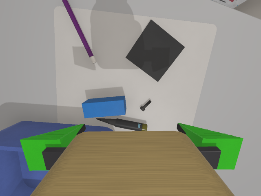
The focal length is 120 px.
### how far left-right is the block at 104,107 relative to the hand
Left: 4.8 cm.

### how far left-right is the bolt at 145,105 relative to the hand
Right: 3.0 cm.

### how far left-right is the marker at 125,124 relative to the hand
Left: 1.1 cm.

